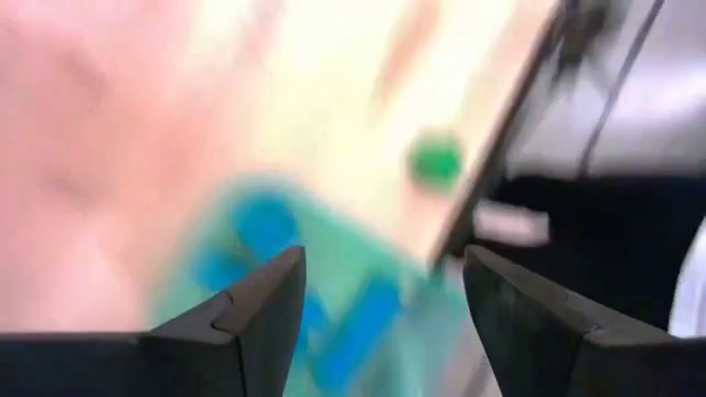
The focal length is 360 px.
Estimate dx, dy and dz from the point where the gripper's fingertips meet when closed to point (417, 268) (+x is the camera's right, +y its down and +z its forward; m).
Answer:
(0.045, 0.041, 0.210)

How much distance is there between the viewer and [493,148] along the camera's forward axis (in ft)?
1.09

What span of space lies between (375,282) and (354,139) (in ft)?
0.40

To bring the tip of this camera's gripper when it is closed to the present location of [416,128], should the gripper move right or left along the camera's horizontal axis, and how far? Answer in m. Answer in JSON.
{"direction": "right", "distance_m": 0.039}

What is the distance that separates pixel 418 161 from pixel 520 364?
0.737 ft

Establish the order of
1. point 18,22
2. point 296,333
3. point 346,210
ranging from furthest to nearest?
point 346,210 > point 18,22 > point 296,333

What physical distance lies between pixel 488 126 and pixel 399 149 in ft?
0.33

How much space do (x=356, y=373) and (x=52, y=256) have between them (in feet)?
0.77

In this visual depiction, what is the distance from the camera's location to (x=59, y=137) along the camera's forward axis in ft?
0.59

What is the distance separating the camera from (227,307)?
0.07 m

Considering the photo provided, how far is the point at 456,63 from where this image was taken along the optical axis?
294 millimetres

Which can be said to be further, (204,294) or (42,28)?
(204,294)

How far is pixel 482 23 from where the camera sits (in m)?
0.30

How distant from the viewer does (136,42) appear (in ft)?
0.62

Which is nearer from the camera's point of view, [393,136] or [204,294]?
[204,294]

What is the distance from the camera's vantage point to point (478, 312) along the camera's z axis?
3.68 inches

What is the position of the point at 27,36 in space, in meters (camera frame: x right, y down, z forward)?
(-0.155, -0.078, 0.167)

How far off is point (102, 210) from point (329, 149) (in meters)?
0.14

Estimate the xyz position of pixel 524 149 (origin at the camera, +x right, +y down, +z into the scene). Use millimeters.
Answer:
(174, -54, 365)

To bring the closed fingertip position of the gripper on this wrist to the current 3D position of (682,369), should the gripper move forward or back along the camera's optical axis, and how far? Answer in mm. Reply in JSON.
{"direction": "back", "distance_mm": 66}

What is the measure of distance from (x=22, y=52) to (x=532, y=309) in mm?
235

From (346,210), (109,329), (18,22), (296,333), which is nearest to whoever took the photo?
(296,333)

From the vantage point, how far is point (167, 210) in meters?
0.21

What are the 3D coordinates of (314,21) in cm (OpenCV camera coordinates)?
(-2.6, -11.7, 23.1)

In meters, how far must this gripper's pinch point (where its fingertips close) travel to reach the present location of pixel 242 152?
0.15

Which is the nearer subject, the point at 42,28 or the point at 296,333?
the point at 296,333

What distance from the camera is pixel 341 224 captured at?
0.27 m
